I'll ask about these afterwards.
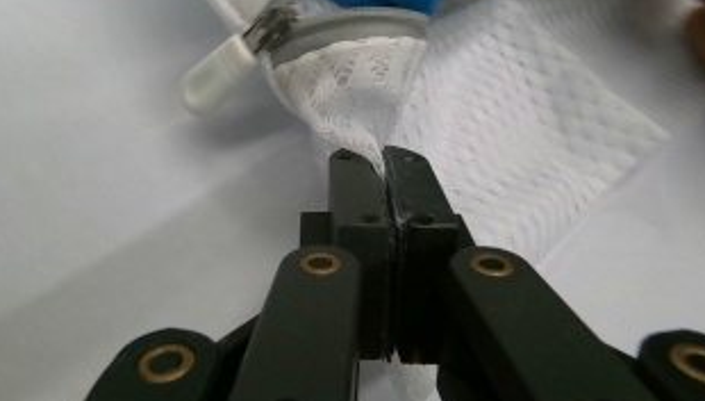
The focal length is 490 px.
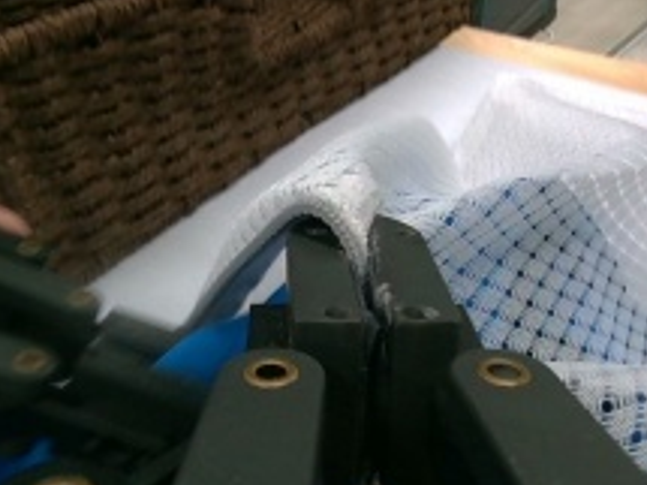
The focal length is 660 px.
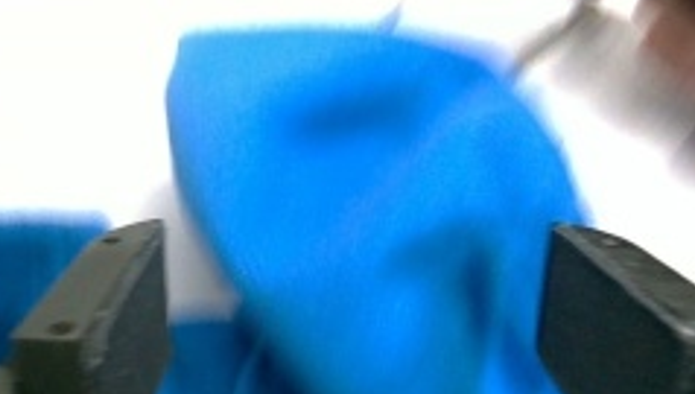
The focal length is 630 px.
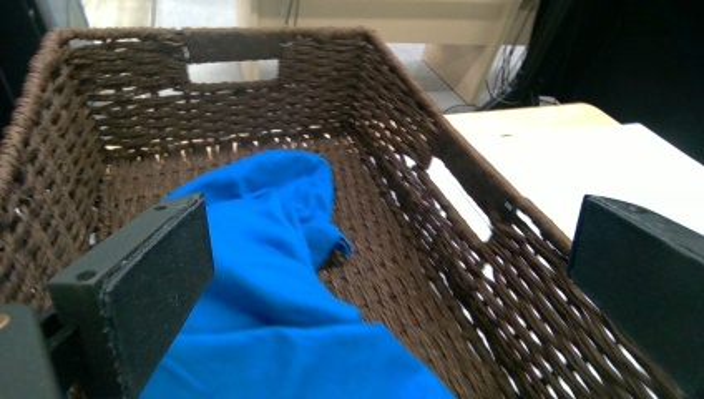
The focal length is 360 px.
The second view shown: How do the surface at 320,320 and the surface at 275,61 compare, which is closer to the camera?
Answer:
the surface at 320,320
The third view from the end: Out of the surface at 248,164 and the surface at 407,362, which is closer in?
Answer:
the surface at 407,362
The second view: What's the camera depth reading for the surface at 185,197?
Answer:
approximately 33.1 cm
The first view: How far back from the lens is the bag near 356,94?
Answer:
approximately 12.4 cm
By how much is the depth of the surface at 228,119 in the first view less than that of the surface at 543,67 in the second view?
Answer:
29.2 cm
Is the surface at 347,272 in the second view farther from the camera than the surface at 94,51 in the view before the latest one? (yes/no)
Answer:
no
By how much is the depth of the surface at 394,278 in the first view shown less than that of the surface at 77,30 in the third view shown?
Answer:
16.0 cm
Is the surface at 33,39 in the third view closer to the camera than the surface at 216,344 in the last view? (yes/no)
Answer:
no
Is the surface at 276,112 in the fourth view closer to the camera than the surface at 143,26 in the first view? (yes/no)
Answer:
no
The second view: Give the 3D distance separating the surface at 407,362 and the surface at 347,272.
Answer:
approximately 2.1 cm
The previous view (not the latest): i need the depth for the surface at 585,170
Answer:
approximately 29.5 cm
